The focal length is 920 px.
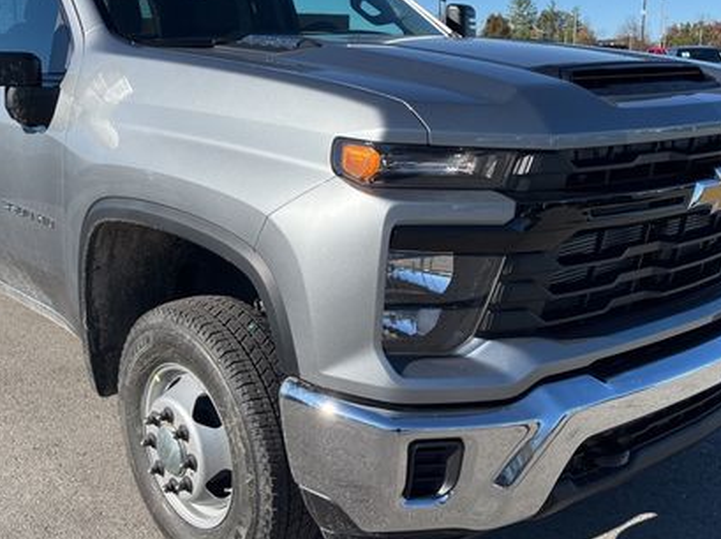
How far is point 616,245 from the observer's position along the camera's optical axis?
2320mm

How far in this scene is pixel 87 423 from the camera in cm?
374

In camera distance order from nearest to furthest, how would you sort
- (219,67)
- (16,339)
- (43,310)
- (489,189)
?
(489,189) → (219,67) → (43,310) → (16,339)

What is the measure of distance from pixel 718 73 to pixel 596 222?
104 cm

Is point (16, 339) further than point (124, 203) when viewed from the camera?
Yes

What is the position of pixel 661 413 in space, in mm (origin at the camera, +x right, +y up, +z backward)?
(803, -383, -2505)

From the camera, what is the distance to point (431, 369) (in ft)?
6.86

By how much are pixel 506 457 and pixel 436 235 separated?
1.77 feet

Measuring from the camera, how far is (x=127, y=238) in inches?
115

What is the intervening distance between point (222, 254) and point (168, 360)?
452mm

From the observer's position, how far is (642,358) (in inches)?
95.5

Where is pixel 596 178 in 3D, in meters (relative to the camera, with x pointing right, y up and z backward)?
(0.56, 0.22, -2.22)

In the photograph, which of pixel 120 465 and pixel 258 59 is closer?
pixel 258 59

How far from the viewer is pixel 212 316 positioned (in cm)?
250

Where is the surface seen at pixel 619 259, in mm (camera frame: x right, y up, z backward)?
(645, 25, -2330)

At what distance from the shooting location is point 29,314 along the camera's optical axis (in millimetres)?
5171

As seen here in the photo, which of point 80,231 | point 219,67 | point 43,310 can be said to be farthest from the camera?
point 43,310

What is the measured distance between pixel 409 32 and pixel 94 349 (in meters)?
1.80

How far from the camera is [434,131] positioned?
6.67ft

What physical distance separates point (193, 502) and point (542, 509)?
1.04 meters

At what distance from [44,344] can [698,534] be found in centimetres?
320

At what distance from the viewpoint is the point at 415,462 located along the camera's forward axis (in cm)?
211

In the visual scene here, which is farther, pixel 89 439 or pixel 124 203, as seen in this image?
pixel 89 439
